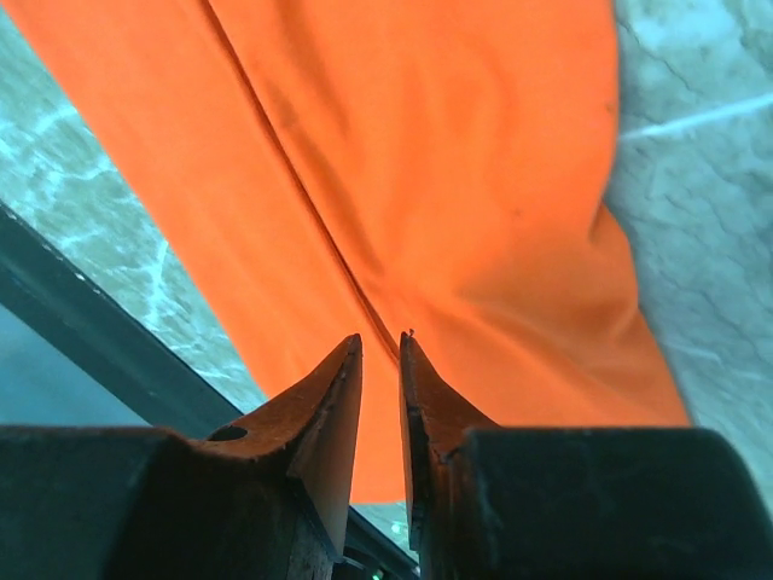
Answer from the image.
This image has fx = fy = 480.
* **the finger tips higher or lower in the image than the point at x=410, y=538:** higher
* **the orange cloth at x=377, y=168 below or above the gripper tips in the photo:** above
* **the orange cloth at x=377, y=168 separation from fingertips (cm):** 6.4
